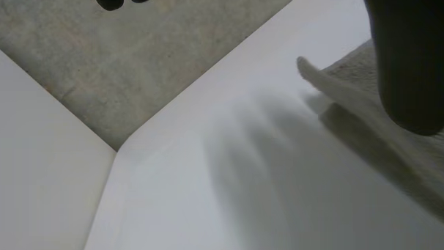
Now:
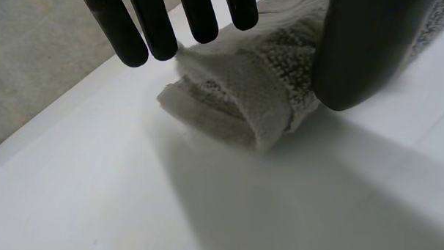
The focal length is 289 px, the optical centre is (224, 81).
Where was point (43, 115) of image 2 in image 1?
[165, 113]
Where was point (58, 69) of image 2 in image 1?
[177, 68]
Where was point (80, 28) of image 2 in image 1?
[197, 27]
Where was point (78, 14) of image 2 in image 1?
[195, 13]
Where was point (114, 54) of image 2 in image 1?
[229, 51]
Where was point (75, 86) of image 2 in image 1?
[192, 85]
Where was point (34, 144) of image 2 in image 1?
[165, 144]
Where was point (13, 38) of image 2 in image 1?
[139, 39]
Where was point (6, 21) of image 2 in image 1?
[135, 23]
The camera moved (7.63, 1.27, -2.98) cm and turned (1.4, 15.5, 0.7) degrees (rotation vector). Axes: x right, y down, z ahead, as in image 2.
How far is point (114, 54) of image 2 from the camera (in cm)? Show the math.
Match in image 1: (229, 51)
Lens distortion: small
Without the rotation = (229, 51) rotated by (-1.4, -15.5, -0.7) degrees = (149, 58)
Shift in x = 149 - 114 = 35 px
Pixels from centre = 149 - 224 = -75 px
Depth = (focal length * move right - pixels from centre * move ahead) / shift = (289 * 7.63 - (-75) * (-2.98)) / 35 = (2205.07 - 223.5) / 35 = 1981.57 / 35 = 56.6 cm
